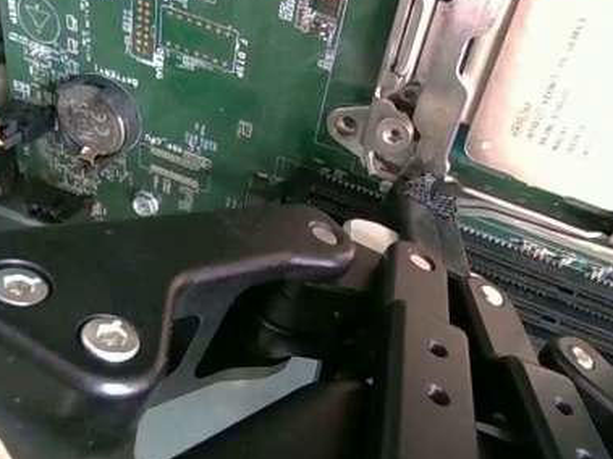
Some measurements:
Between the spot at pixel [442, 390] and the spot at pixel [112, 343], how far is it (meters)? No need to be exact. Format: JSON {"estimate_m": 0.04}
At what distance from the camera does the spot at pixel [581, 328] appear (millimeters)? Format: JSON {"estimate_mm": 157}
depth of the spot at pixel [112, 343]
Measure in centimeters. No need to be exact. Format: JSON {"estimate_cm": 7}
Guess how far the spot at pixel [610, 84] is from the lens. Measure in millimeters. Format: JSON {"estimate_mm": 121}
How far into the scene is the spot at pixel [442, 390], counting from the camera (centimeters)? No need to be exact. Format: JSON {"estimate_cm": 8}
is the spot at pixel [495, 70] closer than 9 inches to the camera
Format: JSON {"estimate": true}
